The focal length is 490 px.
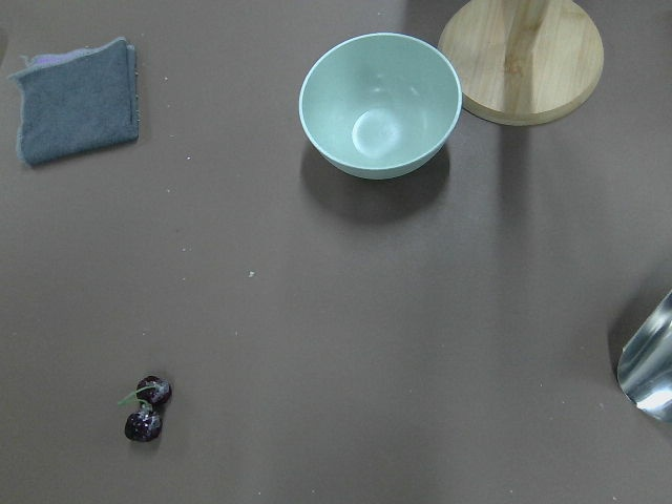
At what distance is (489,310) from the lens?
0.39 m

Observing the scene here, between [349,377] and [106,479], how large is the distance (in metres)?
0.21

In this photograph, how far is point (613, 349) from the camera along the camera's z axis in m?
0.37

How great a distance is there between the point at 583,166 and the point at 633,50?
13.2 cm

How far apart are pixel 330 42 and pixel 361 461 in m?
0.39

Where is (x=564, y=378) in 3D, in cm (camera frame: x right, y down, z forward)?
(17.2, 9.7, 36.8)

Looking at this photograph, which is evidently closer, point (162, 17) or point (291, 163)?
point (291, 163)

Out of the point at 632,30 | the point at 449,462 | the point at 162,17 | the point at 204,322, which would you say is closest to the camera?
the point at 449,462

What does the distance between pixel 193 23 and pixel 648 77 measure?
455 mm

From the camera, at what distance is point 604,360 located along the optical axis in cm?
36.9

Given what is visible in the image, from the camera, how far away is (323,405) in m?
0.38

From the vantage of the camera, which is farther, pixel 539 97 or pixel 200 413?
pixel 539 97

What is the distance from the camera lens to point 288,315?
41.1cm

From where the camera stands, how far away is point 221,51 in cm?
50.8

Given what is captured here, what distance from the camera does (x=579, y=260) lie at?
394 mm

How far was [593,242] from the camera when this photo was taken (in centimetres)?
39.7

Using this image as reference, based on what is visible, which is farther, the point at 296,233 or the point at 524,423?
the point at 296,233

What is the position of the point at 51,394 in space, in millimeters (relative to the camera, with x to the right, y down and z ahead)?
(-245, 123, 415)

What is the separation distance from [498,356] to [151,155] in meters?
0.37

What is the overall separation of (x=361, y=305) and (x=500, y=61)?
0.854 ft

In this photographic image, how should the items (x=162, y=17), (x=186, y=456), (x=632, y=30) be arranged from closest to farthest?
(x=186, y=456) → (x=632, y=30) → (x=162, y=17)

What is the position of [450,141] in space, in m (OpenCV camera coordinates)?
(0.104, -0.100, 0.443)

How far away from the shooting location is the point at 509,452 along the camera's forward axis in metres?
0.36
